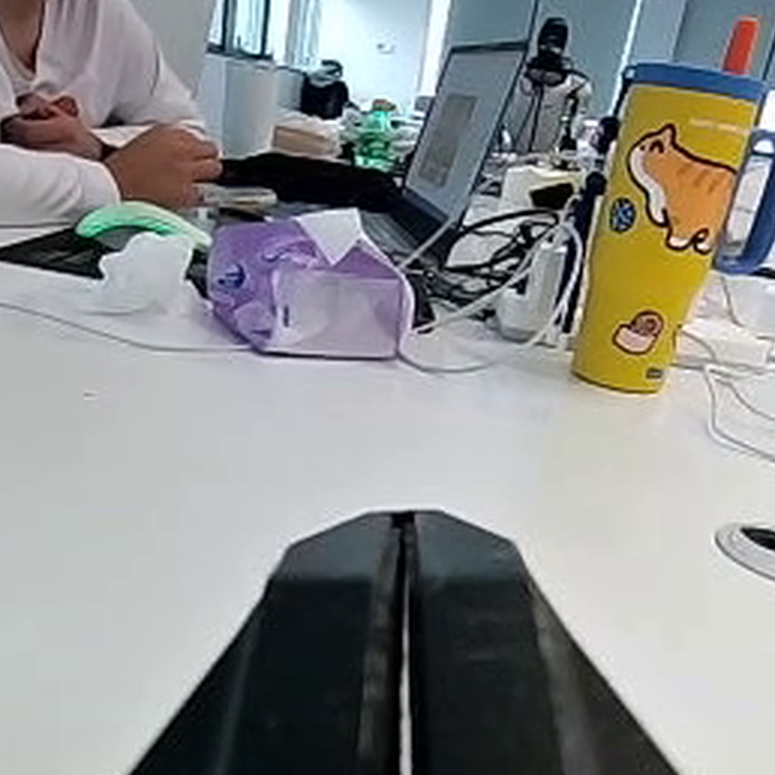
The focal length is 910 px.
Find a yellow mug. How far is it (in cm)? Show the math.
Position in the image: (689, 118)
Edges: (660, 388), (721, 73)
Apparent size = √((721 - 660)² + (388 - 73)²) = 321 px
True size ≈ 20.5 cm
Distance from the camera = focal length × true size / apparent size = 910 × 20.5 / 321 = 58.1 cm
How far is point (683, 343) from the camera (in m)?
0.73
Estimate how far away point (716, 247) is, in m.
0.62
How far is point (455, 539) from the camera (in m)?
0.09
